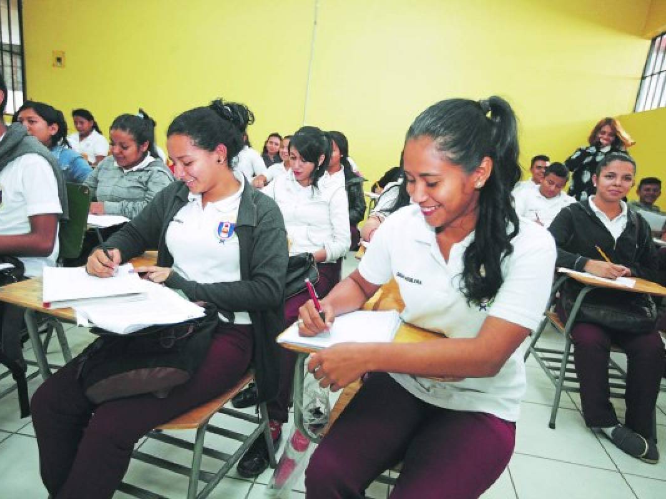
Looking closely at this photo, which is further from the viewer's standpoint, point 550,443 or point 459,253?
point 550,443

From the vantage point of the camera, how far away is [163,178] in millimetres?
2608

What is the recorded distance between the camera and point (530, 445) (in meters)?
2.02

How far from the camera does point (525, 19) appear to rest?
6.14 meters

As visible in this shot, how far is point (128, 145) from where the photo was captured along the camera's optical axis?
98.6 inches

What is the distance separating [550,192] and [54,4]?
7.81 m

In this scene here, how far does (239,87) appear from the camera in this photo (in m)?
6.66

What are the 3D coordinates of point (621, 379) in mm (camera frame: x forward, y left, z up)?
(2402, -1676, -754)

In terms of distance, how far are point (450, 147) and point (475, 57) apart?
20.6ft

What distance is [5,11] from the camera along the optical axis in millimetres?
6723

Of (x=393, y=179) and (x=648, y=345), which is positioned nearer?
(x=648, y=345)

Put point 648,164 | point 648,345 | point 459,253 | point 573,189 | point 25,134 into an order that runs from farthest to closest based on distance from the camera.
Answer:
point 648,164 → point 573,189 → point 648,345 → point 25,134 → point 459,253

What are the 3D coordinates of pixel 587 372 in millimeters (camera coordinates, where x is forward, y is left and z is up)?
(2103, -1288, -624)

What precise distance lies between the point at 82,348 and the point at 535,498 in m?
2.47

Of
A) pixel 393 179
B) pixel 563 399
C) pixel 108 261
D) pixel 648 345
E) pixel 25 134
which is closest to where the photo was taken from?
pixel 108 261

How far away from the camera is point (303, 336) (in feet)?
3.39

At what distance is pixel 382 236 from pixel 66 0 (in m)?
8.00

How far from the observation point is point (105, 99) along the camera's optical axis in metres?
6.87

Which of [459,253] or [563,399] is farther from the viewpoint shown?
[563,399]

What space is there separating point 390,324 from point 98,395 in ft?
2.57

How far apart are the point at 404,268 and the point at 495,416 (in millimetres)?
428

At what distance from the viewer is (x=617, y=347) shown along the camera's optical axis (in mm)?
2144

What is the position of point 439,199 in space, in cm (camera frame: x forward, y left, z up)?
(98, -25, 12)
